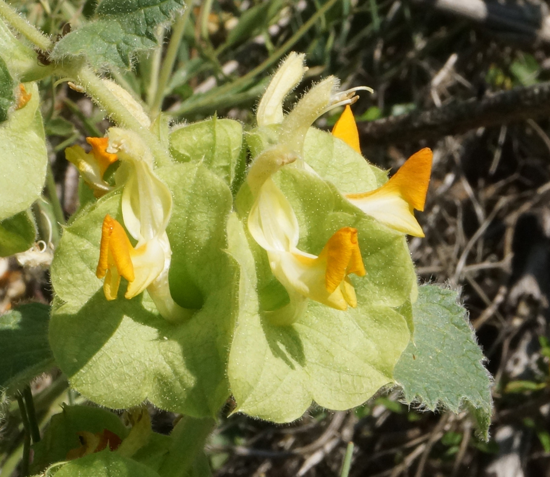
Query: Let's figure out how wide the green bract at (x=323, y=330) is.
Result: 2.4 cm
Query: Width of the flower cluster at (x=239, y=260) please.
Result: 5.5 cm
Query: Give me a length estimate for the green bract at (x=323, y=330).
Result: 4.0 cm
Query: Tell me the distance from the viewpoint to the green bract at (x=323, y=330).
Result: 13.6 cm
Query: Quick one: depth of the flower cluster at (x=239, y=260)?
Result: 13.0 cm
